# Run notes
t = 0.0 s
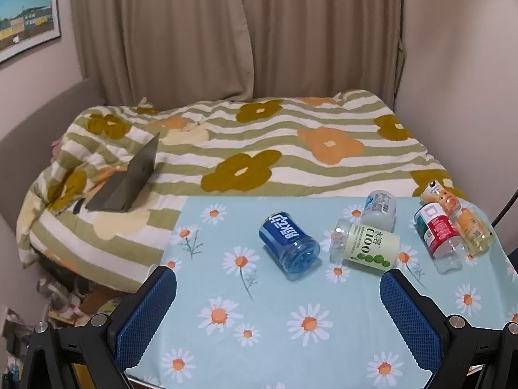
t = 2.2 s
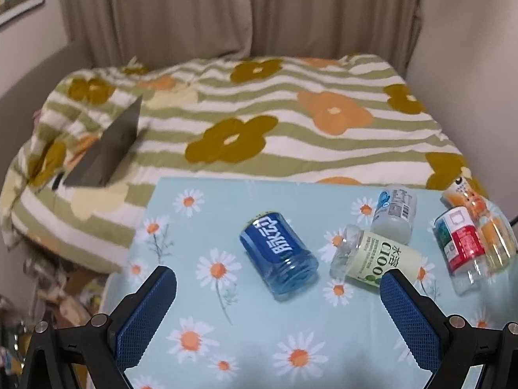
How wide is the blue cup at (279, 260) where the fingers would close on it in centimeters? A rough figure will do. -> 6 centimeters
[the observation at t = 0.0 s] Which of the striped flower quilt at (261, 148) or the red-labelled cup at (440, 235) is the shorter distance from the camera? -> The red-labelled cup
